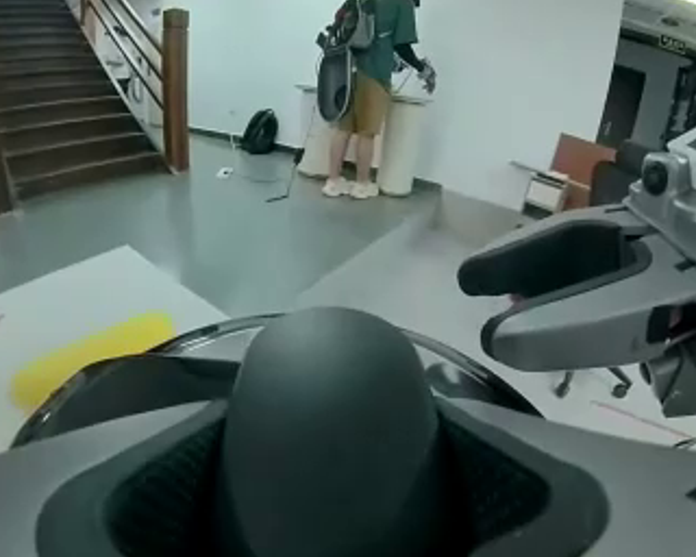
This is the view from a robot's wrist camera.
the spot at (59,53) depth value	83.3 inches.
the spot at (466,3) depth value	76.5 inches.
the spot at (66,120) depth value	73.9 inches.
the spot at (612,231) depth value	6.3 inches.
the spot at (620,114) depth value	182.2 inches.
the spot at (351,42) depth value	69.8 inches.
